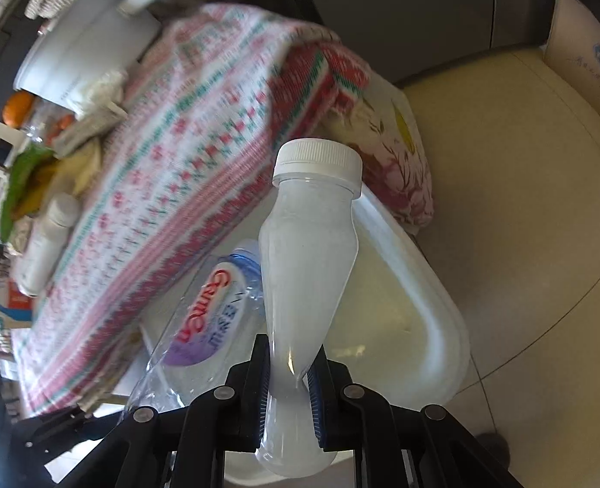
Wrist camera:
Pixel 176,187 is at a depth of 151 mm.
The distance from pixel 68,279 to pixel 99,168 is 130 mm.
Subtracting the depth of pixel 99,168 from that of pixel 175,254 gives -64 mm.
